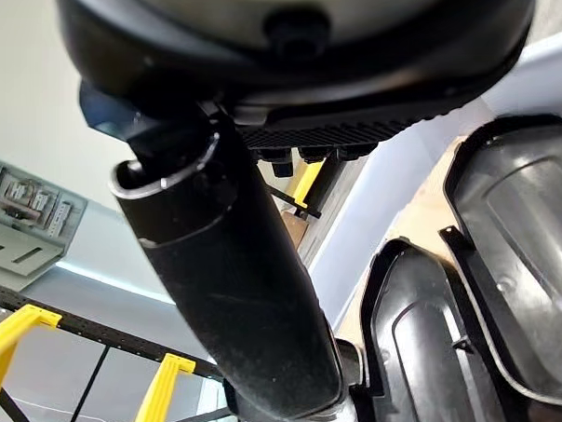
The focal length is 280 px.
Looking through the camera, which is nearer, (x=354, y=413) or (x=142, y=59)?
(x=142, y=59)

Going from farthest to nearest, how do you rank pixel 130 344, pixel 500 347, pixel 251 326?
pixel 130 344
pixel 500 347
pixel 251 326

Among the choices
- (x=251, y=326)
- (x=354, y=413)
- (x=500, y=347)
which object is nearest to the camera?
(x=251, y=326)

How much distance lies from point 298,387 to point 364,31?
89 mm

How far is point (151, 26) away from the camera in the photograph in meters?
0.04

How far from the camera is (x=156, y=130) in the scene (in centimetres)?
5.7

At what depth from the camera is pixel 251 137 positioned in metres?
0.07

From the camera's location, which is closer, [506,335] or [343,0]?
[343,0]

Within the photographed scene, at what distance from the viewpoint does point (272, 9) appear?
0.149ft

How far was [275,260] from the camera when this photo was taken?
70 millimetres

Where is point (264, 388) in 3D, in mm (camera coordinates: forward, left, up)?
(81, 5, -53)

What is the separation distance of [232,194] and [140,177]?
0.066 ft

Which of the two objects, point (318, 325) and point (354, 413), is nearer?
point (318, 325)

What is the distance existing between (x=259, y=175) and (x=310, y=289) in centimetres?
3.7

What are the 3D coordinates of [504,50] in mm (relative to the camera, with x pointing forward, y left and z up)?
(52, -41, 29)

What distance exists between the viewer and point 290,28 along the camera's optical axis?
0.151ft

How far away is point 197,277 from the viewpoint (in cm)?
6.3

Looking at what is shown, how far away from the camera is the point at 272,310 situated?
71 millimetres

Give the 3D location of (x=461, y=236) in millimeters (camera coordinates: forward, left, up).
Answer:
(272, -175, -25)

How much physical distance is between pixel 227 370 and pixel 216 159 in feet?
0.20

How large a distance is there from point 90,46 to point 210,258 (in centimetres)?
4.4

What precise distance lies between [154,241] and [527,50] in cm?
33.2

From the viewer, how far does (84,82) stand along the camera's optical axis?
0.06 m
